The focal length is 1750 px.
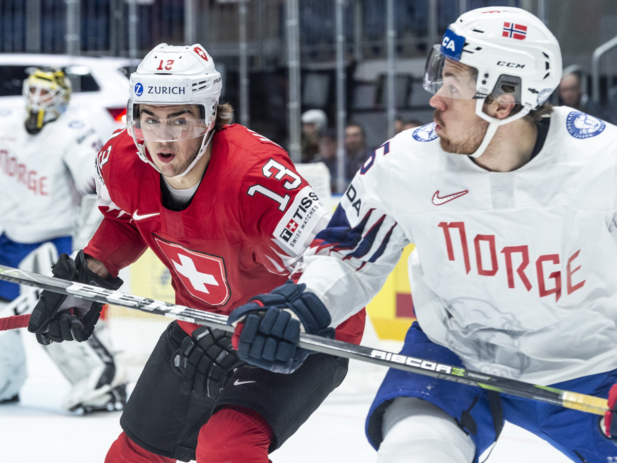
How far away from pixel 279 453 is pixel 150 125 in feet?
8.91

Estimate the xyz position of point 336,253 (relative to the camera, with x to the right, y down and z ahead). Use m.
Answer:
(0.06, 0.05, 3.63)

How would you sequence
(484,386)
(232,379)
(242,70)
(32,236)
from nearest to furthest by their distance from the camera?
1. (484,386)
2. (232,379)
3. (32,236)
4. (242,70)

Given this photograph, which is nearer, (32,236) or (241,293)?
(241,293)

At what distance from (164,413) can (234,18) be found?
27.6ft

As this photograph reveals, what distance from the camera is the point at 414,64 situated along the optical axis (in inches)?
433

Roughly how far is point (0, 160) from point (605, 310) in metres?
5.11

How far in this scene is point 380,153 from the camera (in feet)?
11.7

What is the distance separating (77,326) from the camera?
14.9 feet

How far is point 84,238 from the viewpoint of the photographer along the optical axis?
7779mm

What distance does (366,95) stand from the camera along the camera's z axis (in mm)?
11110

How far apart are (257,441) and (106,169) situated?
1139mm

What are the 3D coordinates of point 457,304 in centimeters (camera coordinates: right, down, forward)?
(30, 15, 355)

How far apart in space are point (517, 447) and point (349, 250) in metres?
3.39

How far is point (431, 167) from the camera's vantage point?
345 cm

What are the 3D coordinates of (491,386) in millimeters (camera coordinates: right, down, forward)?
(341, 288, 3264)

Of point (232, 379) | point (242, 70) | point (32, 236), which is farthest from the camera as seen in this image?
point (242, 70)

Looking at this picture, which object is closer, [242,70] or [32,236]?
[32,236]

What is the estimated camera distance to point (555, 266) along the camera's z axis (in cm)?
335

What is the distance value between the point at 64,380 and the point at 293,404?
5.57 m

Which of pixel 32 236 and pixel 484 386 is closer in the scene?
pixel 484 386

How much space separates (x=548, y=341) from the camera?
3.51 metres

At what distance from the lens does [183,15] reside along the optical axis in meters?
13.5
